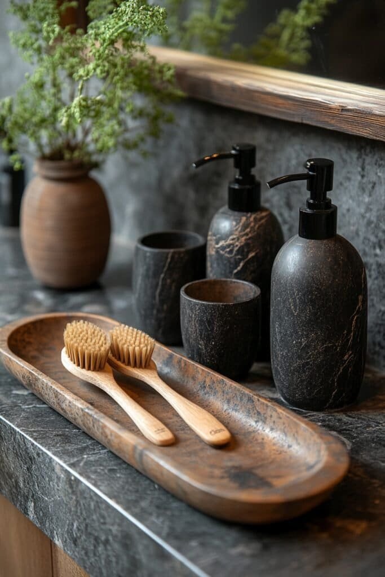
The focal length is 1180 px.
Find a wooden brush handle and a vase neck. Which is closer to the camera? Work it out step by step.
Wooden brush handle: pixel (180, 404), depth ≈ 91.3 cm
Vase neck: pixel (61, 169), depth ≈ 121.0 cm
Comparison: 91.3 < 121.0
Closer: wooden brush handle
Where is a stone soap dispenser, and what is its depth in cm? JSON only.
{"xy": [317, 303], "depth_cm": 92.4}
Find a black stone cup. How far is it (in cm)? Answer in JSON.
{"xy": [165, 280], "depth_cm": 107.2}
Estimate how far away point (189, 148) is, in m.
1.270
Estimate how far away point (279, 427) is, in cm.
88.6
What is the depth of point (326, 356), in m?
0.939
